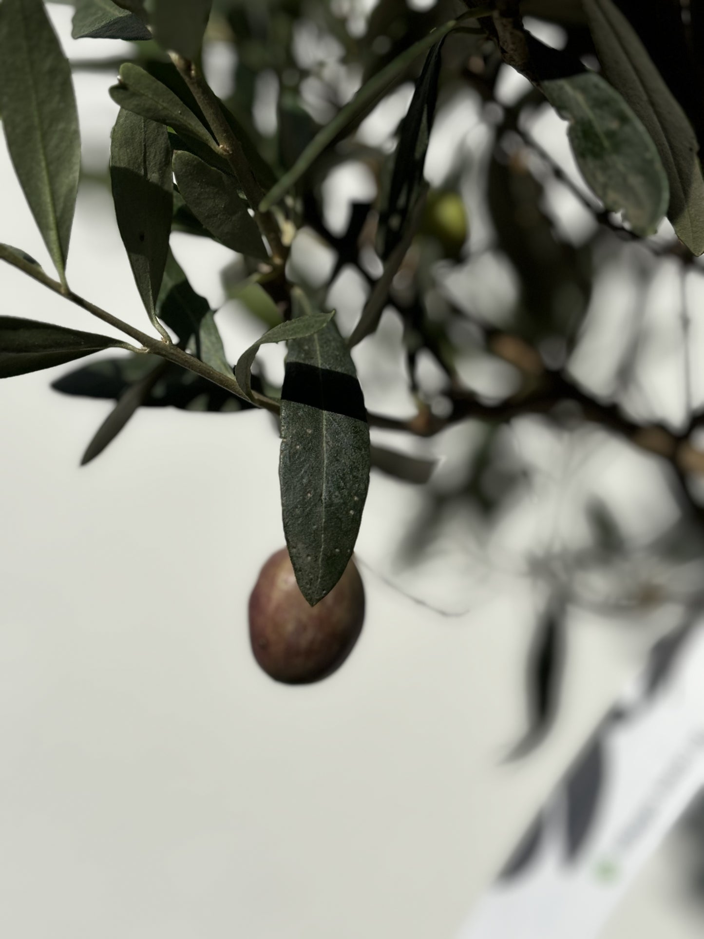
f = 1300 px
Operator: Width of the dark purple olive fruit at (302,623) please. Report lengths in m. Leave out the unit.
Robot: 0.021
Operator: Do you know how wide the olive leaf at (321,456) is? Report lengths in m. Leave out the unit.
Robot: 0.012
